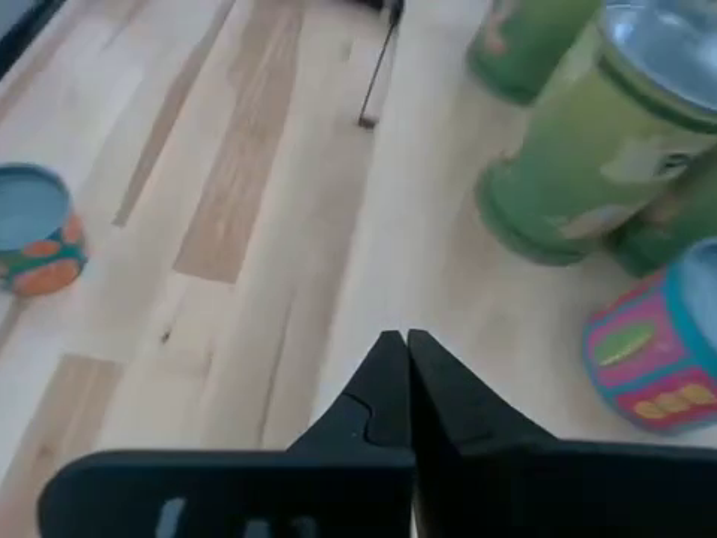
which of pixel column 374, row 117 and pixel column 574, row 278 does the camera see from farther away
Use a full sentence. Comparing how far pixel column 374, row 117 and pixel column 574, row 278 are from the camera, the farther is pixel column 374, row 117.
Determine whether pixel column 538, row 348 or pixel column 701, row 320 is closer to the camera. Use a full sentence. For pixel column 538, row 348 versus pixel column 701, row 320, closer to the camera is pixel column 701, row 320.
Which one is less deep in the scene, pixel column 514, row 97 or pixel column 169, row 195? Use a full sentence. When pixel column 514, row 97 and pixel column 169, row 195 are compared by distance to the camera, the closer is pixel column 514, row 97.
